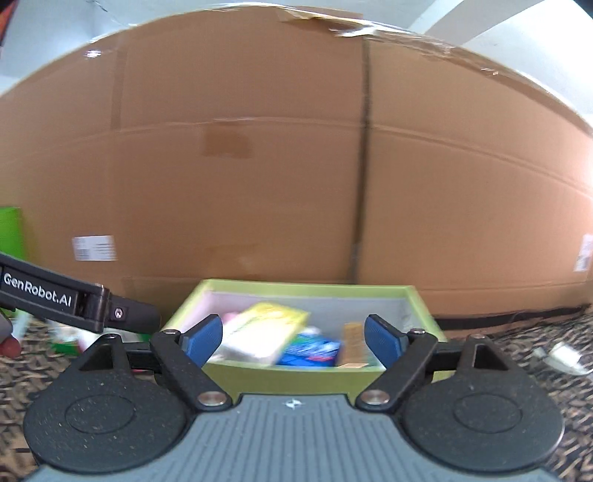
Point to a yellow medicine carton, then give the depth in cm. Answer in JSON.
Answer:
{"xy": [265, 334], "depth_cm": 28.6}

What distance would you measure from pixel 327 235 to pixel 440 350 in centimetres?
29.0

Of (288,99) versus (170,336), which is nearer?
(170,336)

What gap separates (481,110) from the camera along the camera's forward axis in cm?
29.9

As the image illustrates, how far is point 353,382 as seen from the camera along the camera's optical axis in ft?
0.686

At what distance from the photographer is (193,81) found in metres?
0.291

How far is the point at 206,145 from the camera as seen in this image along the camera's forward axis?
1.047ft

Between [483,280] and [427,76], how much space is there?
0.329 meters

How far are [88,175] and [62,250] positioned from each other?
15.1 cm

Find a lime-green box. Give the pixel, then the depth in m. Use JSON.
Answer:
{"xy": [293, 382], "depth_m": 0.214}

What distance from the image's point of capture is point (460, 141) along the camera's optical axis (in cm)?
31.4

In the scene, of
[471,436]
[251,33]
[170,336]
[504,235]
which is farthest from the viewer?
[504,235]

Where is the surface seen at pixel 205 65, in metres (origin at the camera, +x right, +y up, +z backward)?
(-0.112, 0.239, -0.285)

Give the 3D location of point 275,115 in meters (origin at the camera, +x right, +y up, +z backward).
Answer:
(-0.021, 0.167, -0.311)

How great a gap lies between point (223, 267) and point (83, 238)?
0.809 feet

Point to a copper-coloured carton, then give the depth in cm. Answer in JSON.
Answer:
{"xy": [354, 343], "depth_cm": 29.2}

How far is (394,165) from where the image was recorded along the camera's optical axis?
0.327 m

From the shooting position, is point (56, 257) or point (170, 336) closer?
point (170, 336)

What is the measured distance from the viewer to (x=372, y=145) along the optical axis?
321mm

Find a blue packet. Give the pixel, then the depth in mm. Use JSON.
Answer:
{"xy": [313, 350], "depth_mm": 281}

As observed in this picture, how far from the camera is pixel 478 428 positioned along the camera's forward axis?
37 millimetres
